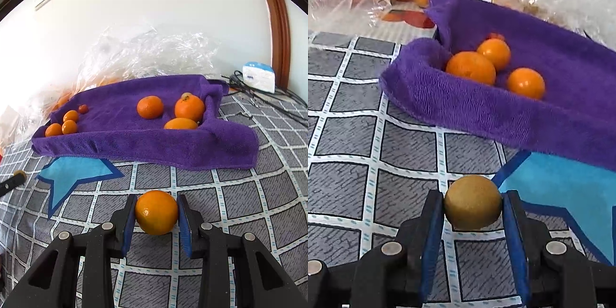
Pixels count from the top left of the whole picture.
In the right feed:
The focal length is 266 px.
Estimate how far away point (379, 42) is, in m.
0.232
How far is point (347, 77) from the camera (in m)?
0.193
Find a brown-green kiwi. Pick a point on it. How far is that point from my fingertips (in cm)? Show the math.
Where the fingertips would meet: pixel (472, 199), depth ≈ 13.1 cm
Brown-green kiwi: pixel (473, 202), depth ≈ 11.0 cm
Forward = object depth - fingertip depth = 11.0 - 13.1 = -2.1 cm
Right of the fingertips ≈ 0.0 cm
Down from the fingertips ≈ -0.4 cm
Total distance = √(forward² + right² + down²) = √((-2.1)² + 0.0² + (-0.4)²) = 2.1 cm
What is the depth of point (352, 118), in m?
0.163
